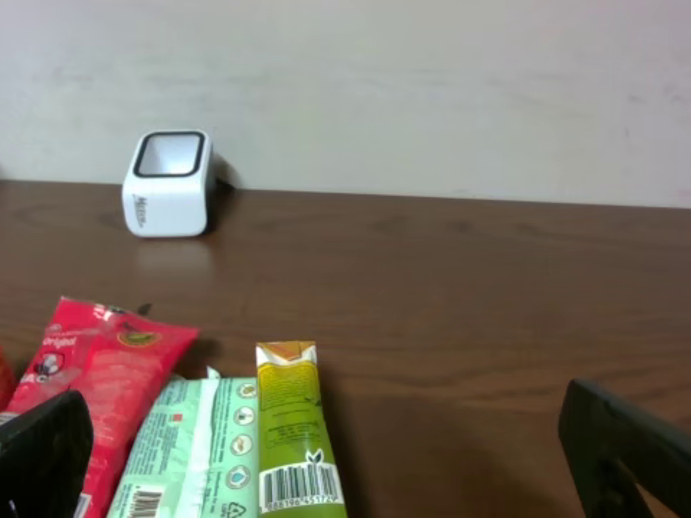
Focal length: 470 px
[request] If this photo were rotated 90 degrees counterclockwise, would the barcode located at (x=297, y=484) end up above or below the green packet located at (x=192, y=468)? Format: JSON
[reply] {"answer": "above"}
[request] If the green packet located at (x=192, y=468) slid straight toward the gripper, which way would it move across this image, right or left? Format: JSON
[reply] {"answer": "right"}
